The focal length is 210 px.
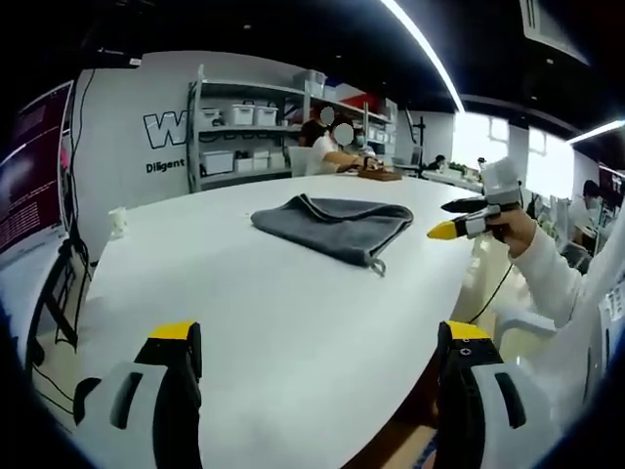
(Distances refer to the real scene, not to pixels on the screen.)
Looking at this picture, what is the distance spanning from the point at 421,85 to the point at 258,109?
156.31 inches

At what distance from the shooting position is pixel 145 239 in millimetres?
429

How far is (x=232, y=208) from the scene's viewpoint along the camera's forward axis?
0.69m

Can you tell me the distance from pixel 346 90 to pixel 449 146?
3.30 m

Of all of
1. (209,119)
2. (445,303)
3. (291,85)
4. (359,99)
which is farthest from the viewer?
(359,99)

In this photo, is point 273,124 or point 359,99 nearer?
point 273,124

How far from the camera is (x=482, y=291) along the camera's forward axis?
148.4 centimetres

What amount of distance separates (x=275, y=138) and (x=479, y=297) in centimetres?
347.0

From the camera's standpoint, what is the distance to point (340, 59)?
2.69m

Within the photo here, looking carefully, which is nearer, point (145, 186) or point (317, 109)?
point (145, 186)

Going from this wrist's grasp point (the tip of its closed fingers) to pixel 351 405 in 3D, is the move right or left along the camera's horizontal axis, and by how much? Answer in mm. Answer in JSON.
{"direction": "right", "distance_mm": 33}

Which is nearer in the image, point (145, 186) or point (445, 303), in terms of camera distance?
point (445, 303)

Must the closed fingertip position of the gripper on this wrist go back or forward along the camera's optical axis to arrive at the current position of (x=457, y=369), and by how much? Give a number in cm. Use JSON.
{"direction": "back", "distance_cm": 6.6}

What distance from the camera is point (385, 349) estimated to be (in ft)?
0.64

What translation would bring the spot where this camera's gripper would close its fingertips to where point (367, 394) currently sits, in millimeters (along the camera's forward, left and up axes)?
(20, -50, -97)

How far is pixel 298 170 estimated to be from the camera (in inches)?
80.11

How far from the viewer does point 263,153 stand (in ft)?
8.63

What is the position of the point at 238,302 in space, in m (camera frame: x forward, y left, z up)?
(0.263, 0.108, -0.095)

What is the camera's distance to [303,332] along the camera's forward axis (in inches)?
8.69

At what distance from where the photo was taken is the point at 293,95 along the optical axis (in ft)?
8.16

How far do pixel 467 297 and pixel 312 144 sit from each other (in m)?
2.37

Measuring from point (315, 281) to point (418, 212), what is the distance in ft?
1.86

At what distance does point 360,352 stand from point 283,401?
0.319 feet

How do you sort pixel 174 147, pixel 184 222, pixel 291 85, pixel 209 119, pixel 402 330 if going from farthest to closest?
pixel 291 85
pixel 174 147
pixel 209 119
pixel 184 222
pixel 402 330

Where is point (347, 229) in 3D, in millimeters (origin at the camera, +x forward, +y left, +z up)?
(482, -72, 12)

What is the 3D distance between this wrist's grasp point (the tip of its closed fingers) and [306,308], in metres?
0.14

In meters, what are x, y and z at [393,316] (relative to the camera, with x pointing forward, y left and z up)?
(0.243, -0.100, -0.108)
